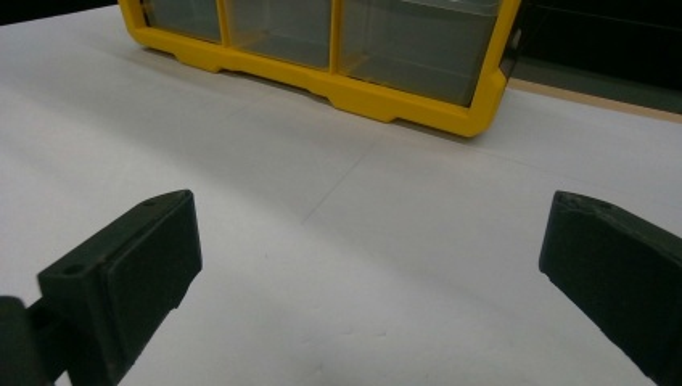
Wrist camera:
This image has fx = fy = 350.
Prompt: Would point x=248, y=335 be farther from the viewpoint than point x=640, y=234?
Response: Yes

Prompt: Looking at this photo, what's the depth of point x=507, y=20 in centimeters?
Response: About 21.4 cm

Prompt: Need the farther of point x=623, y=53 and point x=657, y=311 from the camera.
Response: Point x=623, y=53

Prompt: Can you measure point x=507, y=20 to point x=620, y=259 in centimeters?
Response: About 19.2 cm

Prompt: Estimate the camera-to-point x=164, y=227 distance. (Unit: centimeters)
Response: About 7.5 cm

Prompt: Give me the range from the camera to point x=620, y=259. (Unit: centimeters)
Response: About 7.1 cm

